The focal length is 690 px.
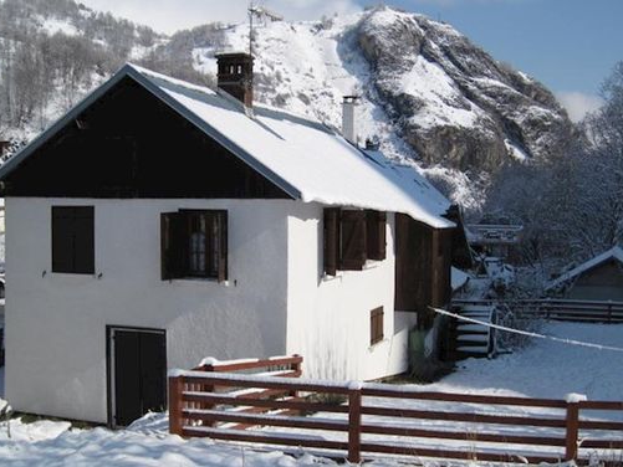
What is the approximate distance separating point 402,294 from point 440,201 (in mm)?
5449

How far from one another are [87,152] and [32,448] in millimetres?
7932

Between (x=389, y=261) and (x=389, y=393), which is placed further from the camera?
(x=389, y=261)

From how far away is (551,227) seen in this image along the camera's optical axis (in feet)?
165

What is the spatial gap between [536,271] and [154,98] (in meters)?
31.6

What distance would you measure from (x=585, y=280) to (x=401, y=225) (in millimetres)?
17540

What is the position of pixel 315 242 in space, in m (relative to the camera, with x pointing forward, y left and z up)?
(14.40, -0.08, -0.19)

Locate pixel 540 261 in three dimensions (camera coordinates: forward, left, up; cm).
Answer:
(4900, -1648, -201)

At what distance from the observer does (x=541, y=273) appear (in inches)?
1636

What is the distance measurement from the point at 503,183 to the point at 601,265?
4117 cm

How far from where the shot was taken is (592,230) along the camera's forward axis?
147ft

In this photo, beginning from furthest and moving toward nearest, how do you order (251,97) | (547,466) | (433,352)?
1. (433,352)
2. (251,97)
3. (547,466)

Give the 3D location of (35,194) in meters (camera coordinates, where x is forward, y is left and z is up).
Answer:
(15.24, 5.98, 0.85)

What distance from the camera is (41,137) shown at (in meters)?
14.9

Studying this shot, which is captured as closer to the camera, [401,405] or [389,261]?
[401,405]

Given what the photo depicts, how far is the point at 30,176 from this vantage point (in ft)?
50.1

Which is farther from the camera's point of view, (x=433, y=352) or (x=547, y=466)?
(x=433, y=352)

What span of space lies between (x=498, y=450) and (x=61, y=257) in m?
10.5

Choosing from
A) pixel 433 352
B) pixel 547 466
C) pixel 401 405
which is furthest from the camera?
pixel 433 352

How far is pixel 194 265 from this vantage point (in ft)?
46.1

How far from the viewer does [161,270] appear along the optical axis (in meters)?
14.0

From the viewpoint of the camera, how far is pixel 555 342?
82.3 ft

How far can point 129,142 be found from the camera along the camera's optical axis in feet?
47.5
